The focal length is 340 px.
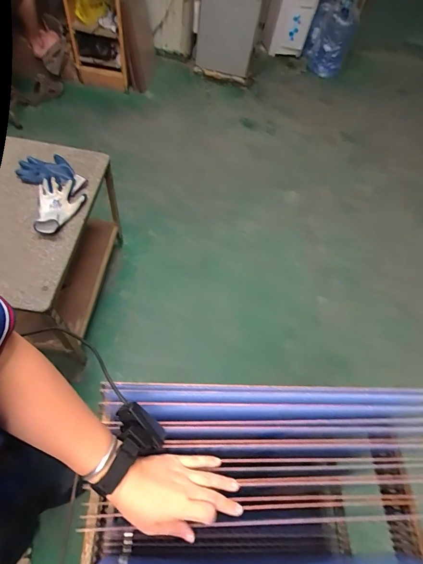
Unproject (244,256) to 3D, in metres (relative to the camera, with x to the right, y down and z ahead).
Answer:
(0.167, -0.129, 1.688)

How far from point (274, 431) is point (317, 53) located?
98.37 inches

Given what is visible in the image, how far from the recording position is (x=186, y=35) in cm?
200.3

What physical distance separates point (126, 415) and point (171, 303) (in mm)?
1094

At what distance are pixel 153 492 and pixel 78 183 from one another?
0.919m

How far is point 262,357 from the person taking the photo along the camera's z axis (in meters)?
1.446

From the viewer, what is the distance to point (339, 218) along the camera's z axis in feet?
6.074

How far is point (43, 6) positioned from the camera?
5.567 feet

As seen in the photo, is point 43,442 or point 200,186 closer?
point 43,442

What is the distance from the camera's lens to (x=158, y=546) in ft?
2.494

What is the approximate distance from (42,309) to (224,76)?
6.309 ft

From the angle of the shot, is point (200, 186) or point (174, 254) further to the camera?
point (200, 186)

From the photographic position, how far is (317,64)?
228.1 centimetres

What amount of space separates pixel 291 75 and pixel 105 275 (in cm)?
203.8

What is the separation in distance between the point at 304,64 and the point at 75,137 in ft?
5.342

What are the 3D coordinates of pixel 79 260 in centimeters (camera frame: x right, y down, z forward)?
(-50.0, -8.3, 128.0)

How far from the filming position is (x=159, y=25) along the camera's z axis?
1.970 metres

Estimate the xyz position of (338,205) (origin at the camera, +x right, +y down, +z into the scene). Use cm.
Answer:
(70.6, -42.3, 187.6)

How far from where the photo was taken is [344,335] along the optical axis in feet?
4.916

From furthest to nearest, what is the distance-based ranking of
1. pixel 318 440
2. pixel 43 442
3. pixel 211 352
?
1. pixel 211 352
2. pixel 318 440
3. pixel 43 442

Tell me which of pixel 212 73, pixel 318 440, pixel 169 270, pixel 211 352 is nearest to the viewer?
pixel 318 440

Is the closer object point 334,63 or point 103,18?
point 103,18

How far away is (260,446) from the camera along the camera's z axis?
50.5 cm
